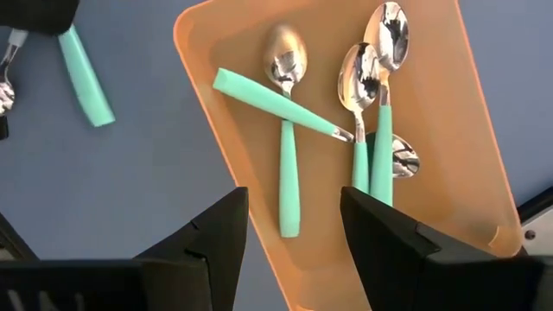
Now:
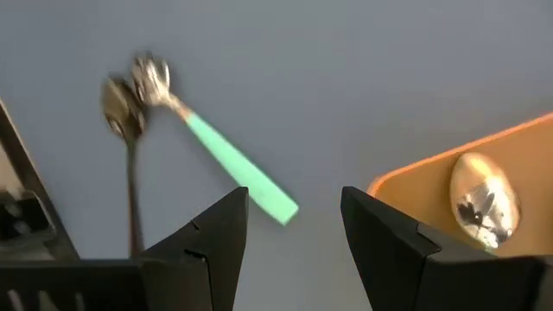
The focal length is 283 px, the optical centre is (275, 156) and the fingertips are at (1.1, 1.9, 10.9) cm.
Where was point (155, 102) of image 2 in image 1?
out of view
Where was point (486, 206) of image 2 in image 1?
[289, 70]
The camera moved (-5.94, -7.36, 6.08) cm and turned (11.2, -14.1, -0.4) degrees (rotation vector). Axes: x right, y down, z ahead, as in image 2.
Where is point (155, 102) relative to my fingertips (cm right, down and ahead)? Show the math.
In image 1: out of view, so can't triangulate
Depth by eye ≈ 23.4 cm
Right of the camera = (x - centre x) × depth / focal length = (155 - 275) × 23.4 / 283 = -9.9 cm
Down from the camera = (y - centre y) × depth / focal length = (102 - 156) × 23.4 / 283 = -4.5 cm
From the fingertips = (right, down, depth) - fingertips = (-9.9, -4.5, 23.4) - (1.1, 1.9, 10.9) = (-11.0, -6.4, 12.5) cm
Between the fingers? no
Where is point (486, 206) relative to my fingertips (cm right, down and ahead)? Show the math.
In image 1: (289, 70)
Lens distortion: small
Corrected for the turn = (289, 70) rotated by (-11.2, 14.1, 0.4) degrees = (360, 126)
Disparity in x = 360 - 486 = -126 px
Pixels from centre = 360 - 275 = 85 px
Depth = (focal length × move right - pixels from centre × move ahead) / disparity = (283 × (-5.94) - 85 × 6.08) / (-126) = (-1681.02 - 516.8) / (-126) = -2197.82 / (-126) = 17.4 cm
Right of the camera ≈ 13.2 cm
Down from the camera ≈ 3.2 cm
From the fingertips = (right, down, depth) - fingertips = (13.2, 3.2, 17.4) - (1.1, 1.9, 10.9) = (12.1, 1.3, 6.5) cm
Between the fingers? no
